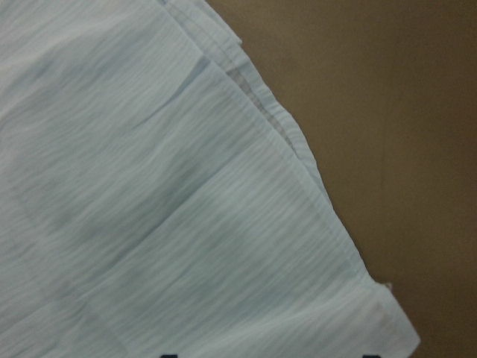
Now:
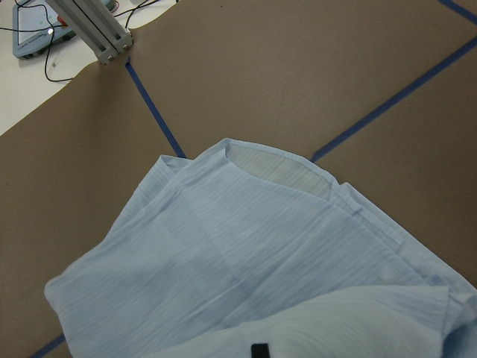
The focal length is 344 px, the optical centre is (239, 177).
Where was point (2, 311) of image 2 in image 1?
out of view
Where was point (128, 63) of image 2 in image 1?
out of view
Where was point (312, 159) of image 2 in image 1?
out of view
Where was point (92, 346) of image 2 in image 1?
out of view
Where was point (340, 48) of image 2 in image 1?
out of view
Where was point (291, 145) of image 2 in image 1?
out of view
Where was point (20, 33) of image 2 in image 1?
out of view
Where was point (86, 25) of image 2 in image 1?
out of view
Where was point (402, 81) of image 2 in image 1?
out of view
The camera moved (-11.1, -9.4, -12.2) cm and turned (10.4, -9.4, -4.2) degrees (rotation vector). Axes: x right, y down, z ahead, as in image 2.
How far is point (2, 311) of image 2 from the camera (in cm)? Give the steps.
Same point in image 1: out of view, so can't triangulate
Depth by eye ≈ 47.7 cm
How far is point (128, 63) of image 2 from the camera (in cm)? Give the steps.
Same point in image 1: out of view, so can't triangulate
Depth by eye ≈ 59.2 cm
